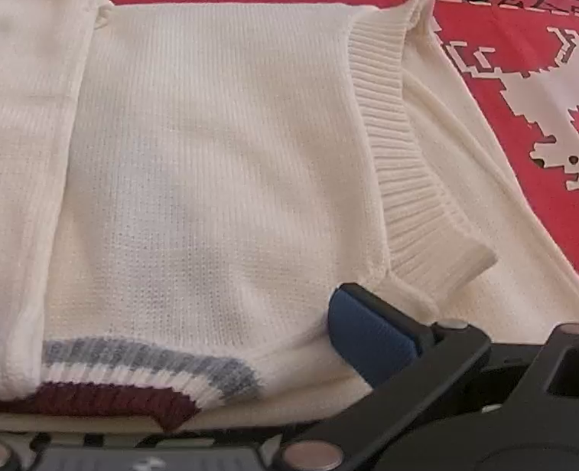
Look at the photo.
- How do the spot at pixel 291,76 and the spot at pixel 196,286 compare, which is closer to the camera?
= spot at pixel 196,286
- Depth reading at the spot at pixel 523,121? Use cm. Number only.
= 25.7
- What's the depth of the spot at pixel 478,250 in this frame? Use cm. Number only.
= 17.3
- I'd like to know which is nearer the camera: the spot at pixel 217,354 or the spot at pixel 533,155.
= spot at pixel 217,354
- For this image, determine the depth of the spot at pixel 222,258. Use cm. Number only.
= 16.9
